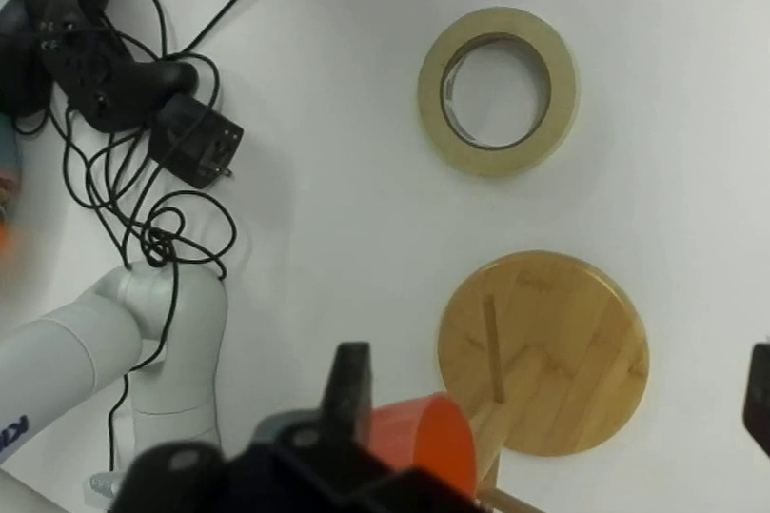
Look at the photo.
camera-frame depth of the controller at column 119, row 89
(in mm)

565

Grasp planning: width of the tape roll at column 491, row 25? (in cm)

11.3

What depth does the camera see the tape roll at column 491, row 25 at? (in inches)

19.0

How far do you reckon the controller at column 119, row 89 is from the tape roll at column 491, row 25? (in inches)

12.0

